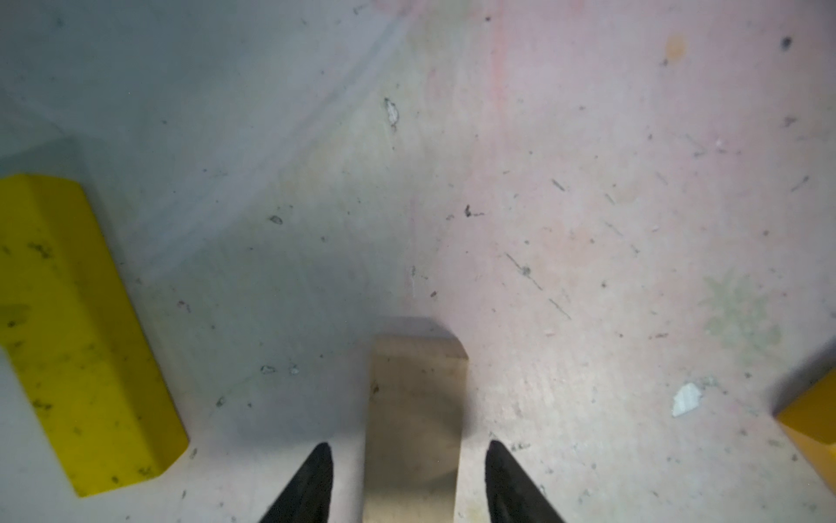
Before approaching the yellow block at <77, 334>, how far must I move horizontally and vertically to be lined up? Roughly is fine. Left: 9 centimetres; up: 4 centimetres.
Work out how much the end effector should move sideways and vertically to point at the tan block at <414, 408>. Roughly is fine. Right: 0 centimetres; up: 2 centimetres.
